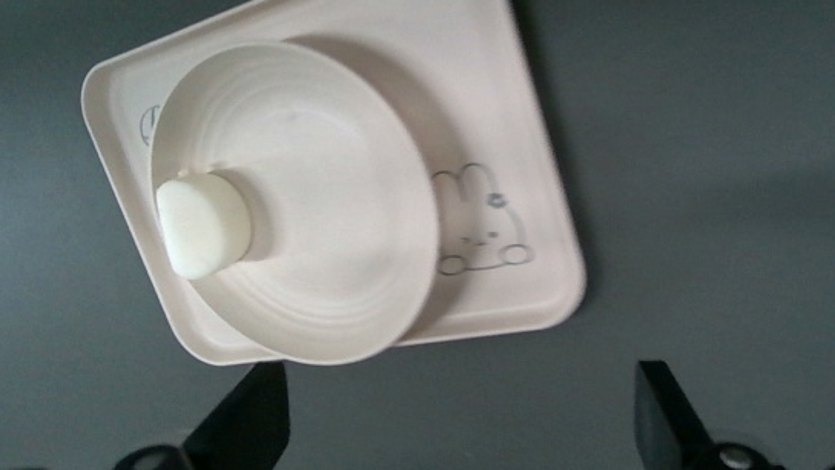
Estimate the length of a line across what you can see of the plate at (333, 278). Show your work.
True size ~ 19.7 cm
Edges: (231, 48), (365, 356)
Size in pixels = sqrt((365 - 231)**2 + (356 - 48)**2) = 336 px
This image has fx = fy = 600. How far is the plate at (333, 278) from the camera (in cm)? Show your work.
Depth = focal length * true size / size in pixels = 600 * 19.7 / 336 = 35.2 cm
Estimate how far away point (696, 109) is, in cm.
28.7
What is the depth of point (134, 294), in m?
0.443
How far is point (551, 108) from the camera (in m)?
0.307
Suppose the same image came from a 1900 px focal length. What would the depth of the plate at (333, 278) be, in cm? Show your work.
Depth = focal length * true size / size in pixels = 1900 * 19.7 / 336 = 111.4 cm
